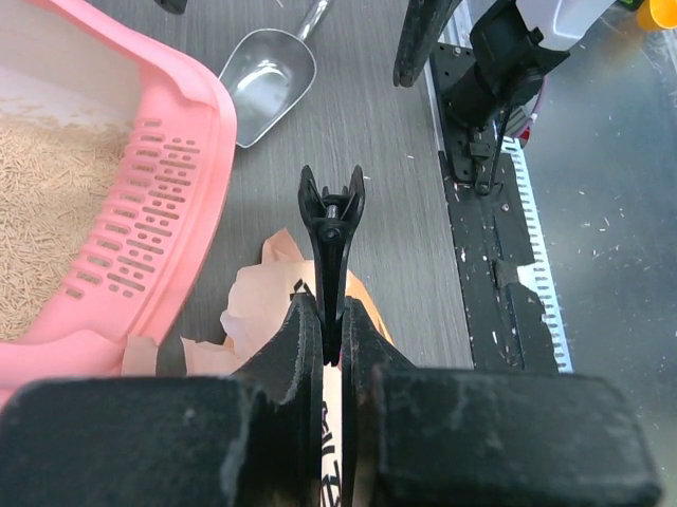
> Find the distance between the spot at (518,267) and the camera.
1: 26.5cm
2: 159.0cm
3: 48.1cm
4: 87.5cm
3
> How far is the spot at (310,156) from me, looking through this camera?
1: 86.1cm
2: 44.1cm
2
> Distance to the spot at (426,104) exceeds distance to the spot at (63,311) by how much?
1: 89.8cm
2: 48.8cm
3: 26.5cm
3
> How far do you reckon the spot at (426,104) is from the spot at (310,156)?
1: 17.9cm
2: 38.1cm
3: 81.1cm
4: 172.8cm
1
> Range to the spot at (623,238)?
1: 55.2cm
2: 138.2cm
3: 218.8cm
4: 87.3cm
1
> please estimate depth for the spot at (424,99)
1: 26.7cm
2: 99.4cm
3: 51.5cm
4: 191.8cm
3
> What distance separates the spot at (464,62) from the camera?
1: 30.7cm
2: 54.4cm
2
